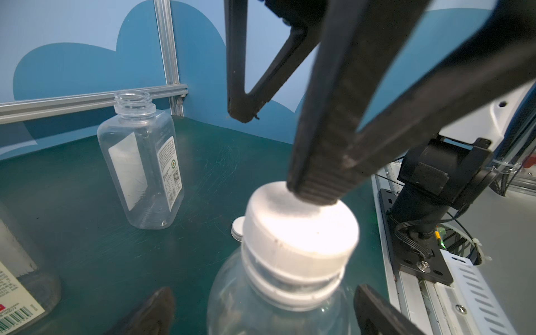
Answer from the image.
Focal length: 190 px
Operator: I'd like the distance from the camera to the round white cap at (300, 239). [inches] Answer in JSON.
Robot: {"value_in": 2.2}
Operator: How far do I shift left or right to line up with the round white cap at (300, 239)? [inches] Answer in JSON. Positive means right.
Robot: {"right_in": 0.4}
